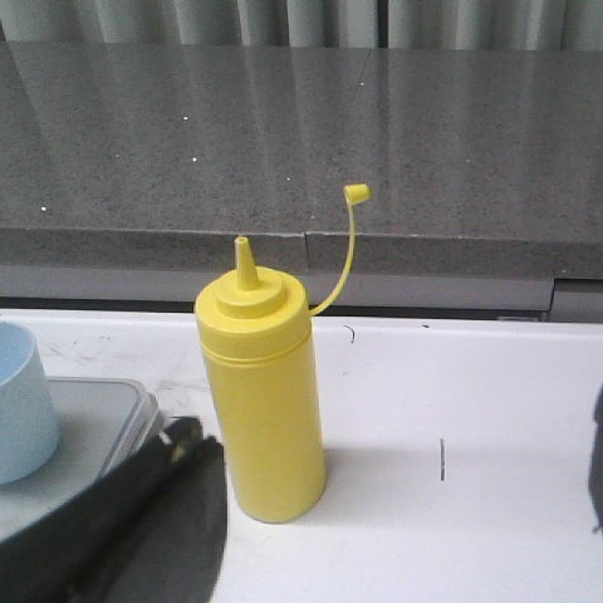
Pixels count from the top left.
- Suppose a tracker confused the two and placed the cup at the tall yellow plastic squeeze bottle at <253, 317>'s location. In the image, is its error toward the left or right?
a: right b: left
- a: right
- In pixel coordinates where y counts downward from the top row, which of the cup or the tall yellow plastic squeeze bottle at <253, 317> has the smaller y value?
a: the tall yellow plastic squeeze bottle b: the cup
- a: the tall yellow plastic squeeze bottle
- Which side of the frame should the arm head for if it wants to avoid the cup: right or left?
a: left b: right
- b: right
